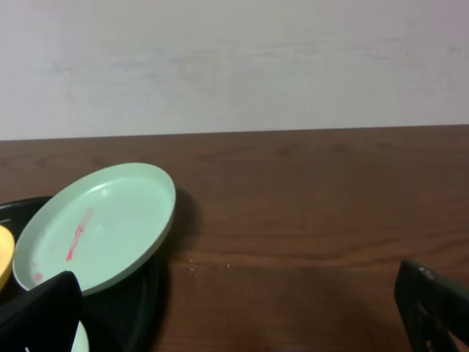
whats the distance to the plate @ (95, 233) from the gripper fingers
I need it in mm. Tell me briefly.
It's 310 mm.
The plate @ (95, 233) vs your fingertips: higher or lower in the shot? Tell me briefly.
The plate @ (95, 233) is higher in the shot.
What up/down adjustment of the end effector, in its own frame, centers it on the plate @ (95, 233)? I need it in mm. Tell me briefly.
It's 139 mm down in the gripper's frame.
